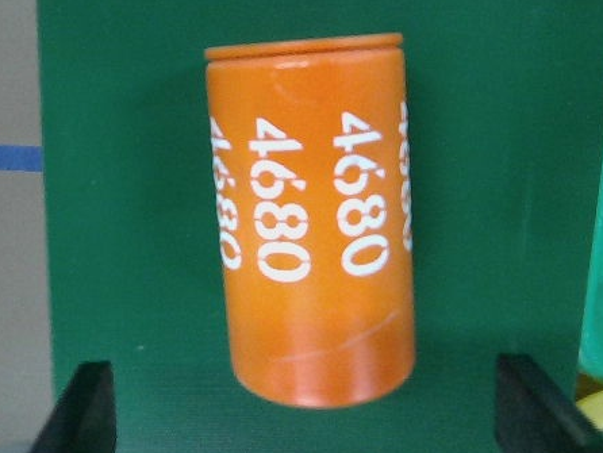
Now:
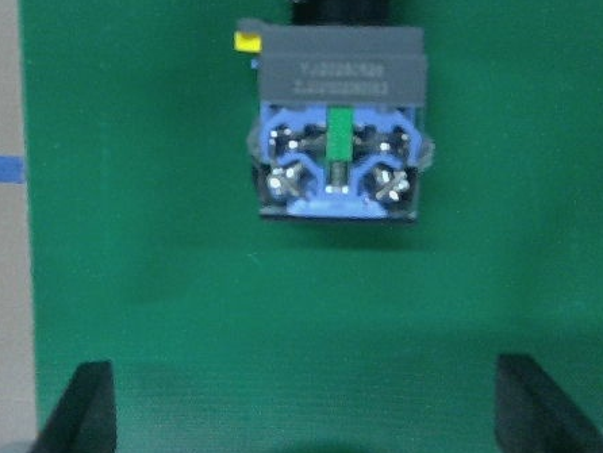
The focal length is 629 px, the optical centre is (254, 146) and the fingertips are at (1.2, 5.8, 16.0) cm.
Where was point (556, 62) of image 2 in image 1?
[516, 49]
